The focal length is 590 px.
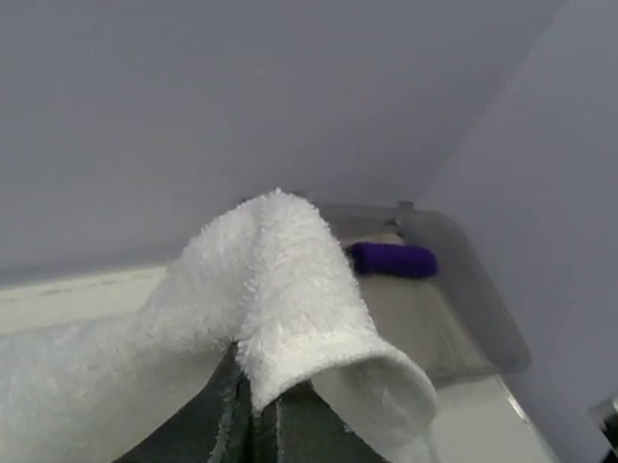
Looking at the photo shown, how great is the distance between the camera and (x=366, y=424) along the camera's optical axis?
0.149 m

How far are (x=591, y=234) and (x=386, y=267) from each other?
0.304 metres

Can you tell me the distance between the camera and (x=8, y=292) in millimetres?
691

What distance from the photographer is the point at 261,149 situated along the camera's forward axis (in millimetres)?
779

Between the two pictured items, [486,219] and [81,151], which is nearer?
[81,151]

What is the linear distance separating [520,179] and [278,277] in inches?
33.50

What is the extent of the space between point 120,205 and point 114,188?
0.032 metres

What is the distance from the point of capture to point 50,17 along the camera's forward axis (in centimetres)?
50.3

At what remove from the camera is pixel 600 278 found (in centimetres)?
84.2

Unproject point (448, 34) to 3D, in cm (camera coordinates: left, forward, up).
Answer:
(-18.4, 78.7, 26.1)

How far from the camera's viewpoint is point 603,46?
80.4 centimetres

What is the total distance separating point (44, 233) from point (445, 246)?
61.9 centimetres

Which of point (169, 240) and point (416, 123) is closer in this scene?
point (169, 240)

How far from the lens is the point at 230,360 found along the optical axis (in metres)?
0.123

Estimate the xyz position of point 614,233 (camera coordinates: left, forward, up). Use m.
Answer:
(-0.424, 0.822, -0.002)

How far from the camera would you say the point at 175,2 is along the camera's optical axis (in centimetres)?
55.5

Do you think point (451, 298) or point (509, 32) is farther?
point (451, 298)

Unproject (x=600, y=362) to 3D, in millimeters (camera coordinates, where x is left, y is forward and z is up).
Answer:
(-423, 855, -190)

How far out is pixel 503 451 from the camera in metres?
0.839

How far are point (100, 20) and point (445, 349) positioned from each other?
677 mm

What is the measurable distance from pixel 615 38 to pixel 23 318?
2.721 ft

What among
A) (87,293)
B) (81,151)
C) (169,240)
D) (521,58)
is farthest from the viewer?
(521,58)

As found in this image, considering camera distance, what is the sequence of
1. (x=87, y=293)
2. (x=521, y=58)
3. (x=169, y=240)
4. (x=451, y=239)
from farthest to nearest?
(x=451, y=239) > (x=521, y=58) > (x=169, y=240) > (x=87, y=293)
